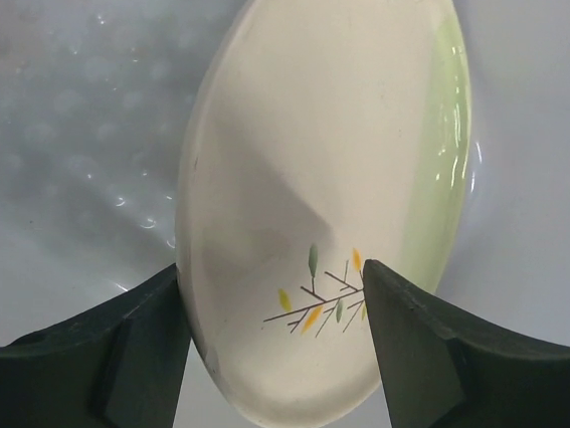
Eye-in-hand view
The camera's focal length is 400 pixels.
1. What's the camera's distance to the point at x=180, y=19? Give it in m.
0.170 m
2. What depth does the camera see the point at x=379, y=300 at? Give it in m.
0.126 m
3. Find the distance between the point at x=379, y=300 and the point at x=535, y=116. Give it in m.
0.148 m
4. What's the camera's distance to the point at x=224, y=383? Give it in m.
0.134 m
5. Give the depth of the point at x=179, y=109 relative to the camera. Give it in m.
0.183 m
